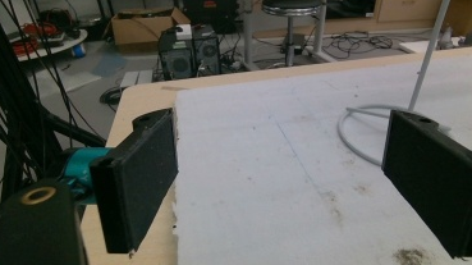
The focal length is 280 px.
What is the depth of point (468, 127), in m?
0.364
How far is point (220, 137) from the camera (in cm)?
35.6
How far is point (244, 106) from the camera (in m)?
0.419
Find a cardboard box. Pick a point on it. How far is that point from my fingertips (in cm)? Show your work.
Where the fingertips would meet: at (277, 129), depth ≈ 11.4 cm
Cardboard box: at (138, 24), depth ≈ 232.5 cm
Ahead = object depth − fingertip depth = 232.5 − 11.4 = 221.1 cm
Right of the fingertips ≈ -97.4 cm
Down from the fingertips ≈ -73.4 cm
Straight-line distance = √(ahead² + right² + down²) = √(221.1² + (-97.4)² + (-73.4)²) = 252.5 cm
